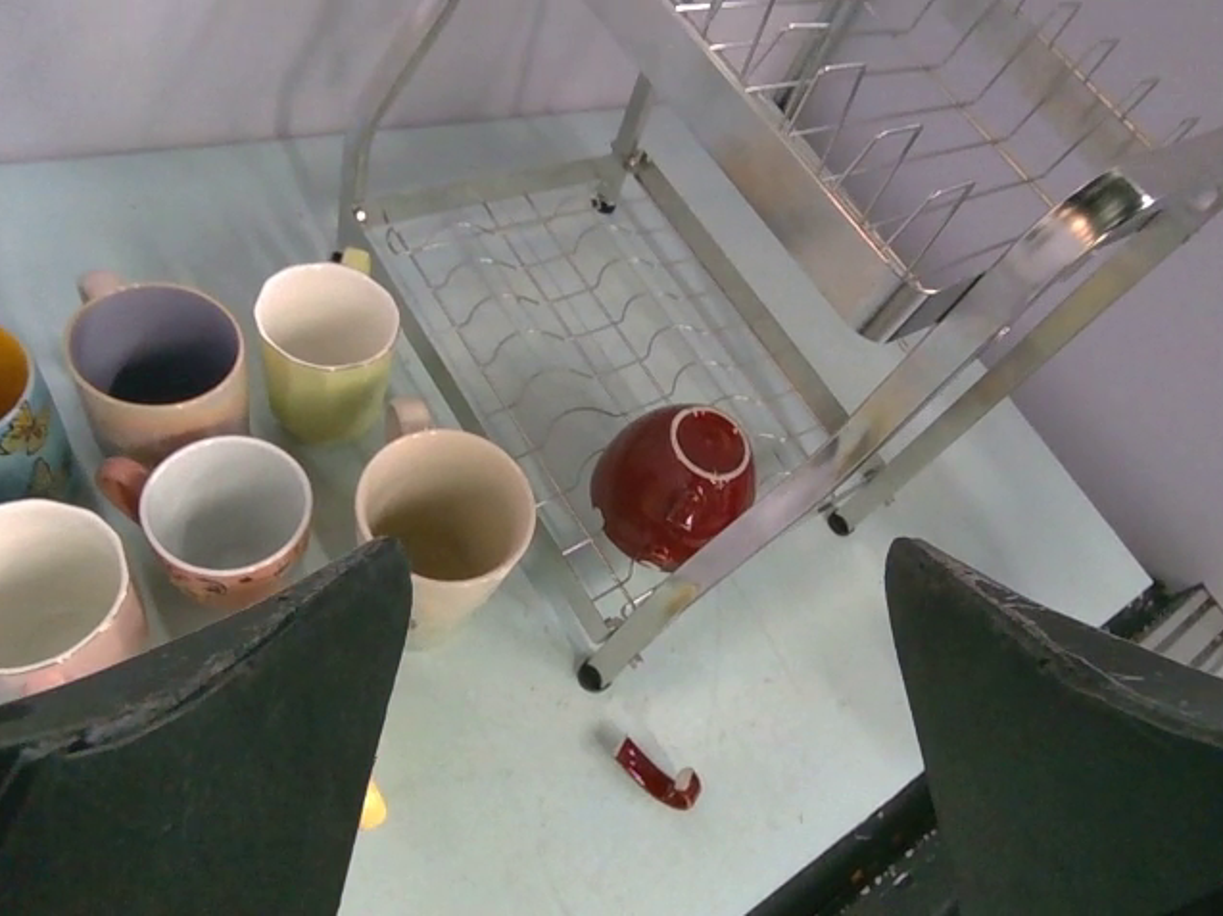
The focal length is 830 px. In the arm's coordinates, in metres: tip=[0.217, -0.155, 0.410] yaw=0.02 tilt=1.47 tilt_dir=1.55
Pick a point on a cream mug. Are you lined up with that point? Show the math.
Cream mug: at (23, 603)
Spot straight below the gripper: (408, 856)
Offset right in the picture ≈ -0.206 m
Offset up in the picture ≈ 0.093 m
Picture right, in the arm's axes = (cos(yaw), sin(yaw)) = (cos(0.02), sin(0.02)) = (1.000, 0.020)
Picture up, in the arm's axes = (-sin(yaw), cos(yaw)) = (-0.020, 1.000)
Move = offset right × picture right + offset up × picture up = -0.206 × (1.000, 0.020) + 0.093 × (-0.020, 1.000) = (-0.208, 0.089) m
Target = tip + move = (0.217, -0.155) + (-0.208, 0.089) = (0.009, -0.066) m
Length of the move = √((-0.208)² + 0.089²) = 0.226 m
Lined up (within 0.02 m)? 0.226 ≥ 0.02, so no
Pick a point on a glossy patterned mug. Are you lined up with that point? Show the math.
Glossy patterned mug: at (221, 504)
Spot straight below the gripper: (408, 856)
Offset right in the picture ≈ -0.140 m
Offset up in the picture ≈ 0.174 m
Picture right, in the arm's axes = (cos(yaw), sin(yaw)) = (cos(0.02), sin(0.02)) = (1.000, 0.020)
Picture up, in the arm's axes = (-sin(yaw), cos(yaw)) = (-0.020, 1.000)
Move = offset right × picture right + offset up × picture up = -0.140 × (1.000, 0.020) + 0.174 × (-0.020, 1.000) = (-0.143, 0.171) m
Target = tip + move = (0.217, -0.155) + (-0.143, 0.171) = (0.074, 0.016) m
Length of the move = √((-0.143)² + 0.171²) = 0.223 m
Lined up (within 0.02 m)? 0.223 ≥ 0.02, so no
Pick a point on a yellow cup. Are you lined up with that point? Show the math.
Yellow cup: at (323, 312)
Spot straight below the gripper: (408, 856)
Offset right in the picture ≈ -0.109 m
Offset up in the picture ≈ 0.299 m
Picture right, in the arm's axes = (cos(yaw), sin(yaw)) = (cos(0.02), sin(0.02)) = (1.000, 0.020)
Picture up, in the arm's axes = (-sin(yaw), cos(yaw)) = (-0.020, 1.000)
Move = offset right × picture right + offset up × picture up = -0.109 × (1.000, 0.020) + 0.299 × (-0.020, 1.000) = (-0.115, 0.297) m
Target = tip + move = (0.217, -0.155) + (-0.115, 0.297) = (0.102, 0.142) m
Length of the move = √((-0.115)² + 0.297²) = 0.318 m
Lined up (within 0.02 m)? 0.318 ≥ 0.02, so no
